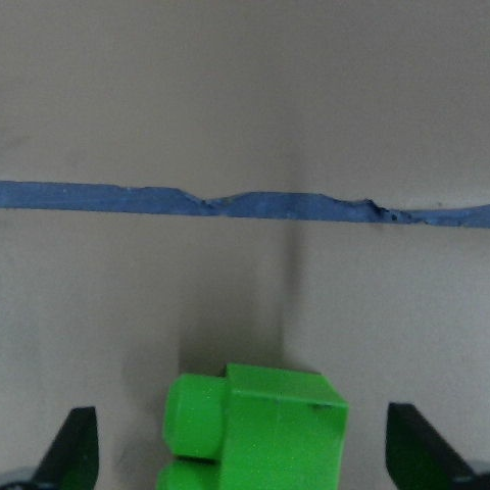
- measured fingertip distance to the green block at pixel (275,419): 0.015m
